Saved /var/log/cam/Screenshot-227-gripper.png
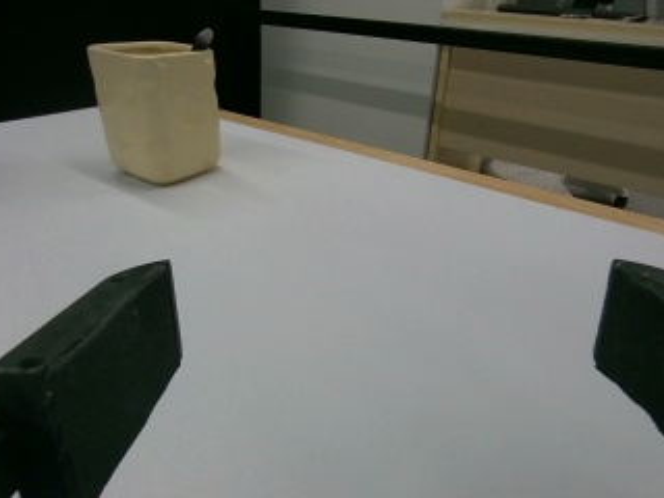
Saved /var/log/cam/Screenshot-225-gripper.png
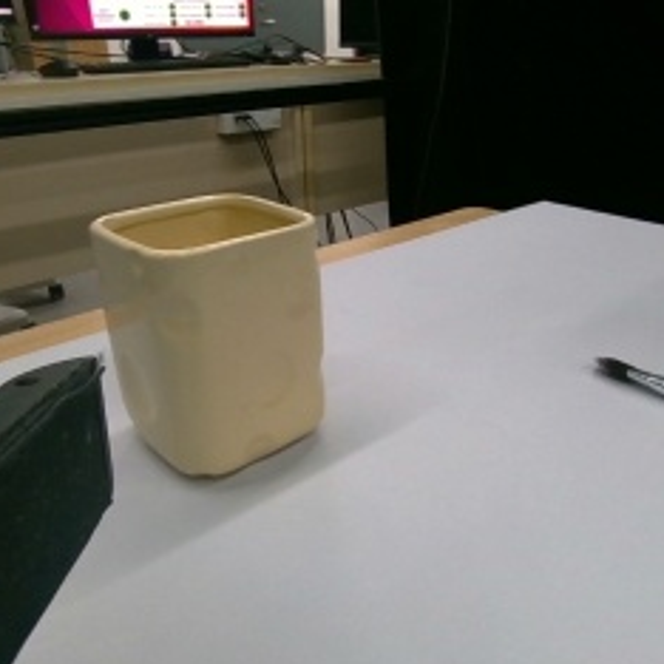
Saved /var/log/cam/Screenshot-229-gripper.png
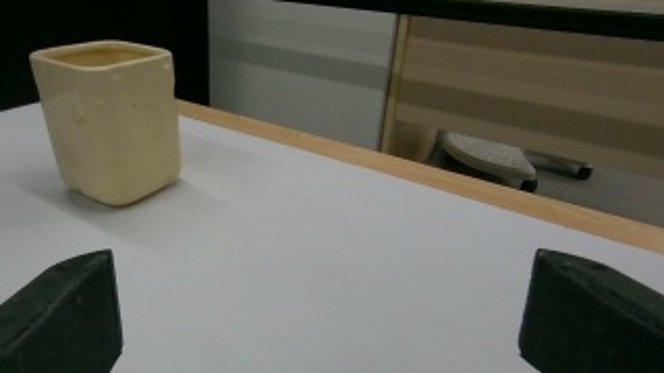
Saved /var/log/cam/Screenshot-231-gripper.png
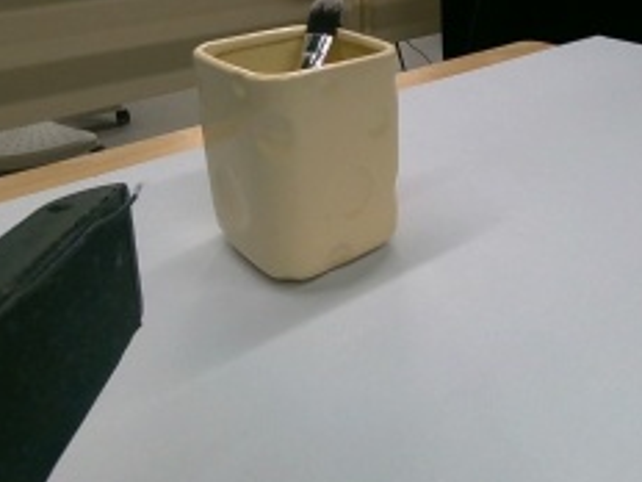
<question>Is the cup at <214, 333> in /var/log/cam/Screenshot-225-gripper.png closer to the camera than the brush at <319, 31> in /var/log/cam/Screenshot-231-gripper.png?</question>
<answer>Yes.</answer>
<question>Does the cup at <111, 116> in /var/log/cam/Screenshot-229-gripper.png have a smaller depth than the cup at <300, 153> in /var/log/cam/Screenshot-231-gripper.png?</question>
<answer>No.</answer>
